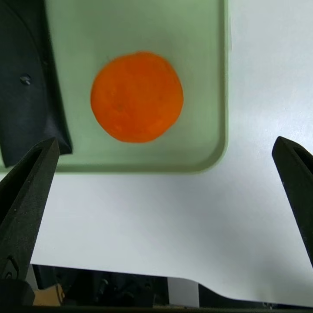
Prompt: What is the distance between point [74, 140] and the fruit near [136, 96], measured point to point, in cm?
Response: 12.8 centimeters

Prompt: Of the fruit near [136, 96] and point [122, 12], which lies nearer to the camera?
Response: The fruit near [136, 96]

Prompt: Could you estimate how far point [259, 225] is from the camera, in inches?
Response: 11.7 inches

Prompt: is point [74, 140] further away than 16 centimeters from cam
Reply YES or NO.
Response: YES

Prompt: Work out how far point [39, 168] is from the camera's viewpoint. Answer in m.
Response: 0.094 meters

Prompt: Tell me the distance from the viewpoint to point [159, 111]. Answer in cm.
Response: 20.8 centimeters

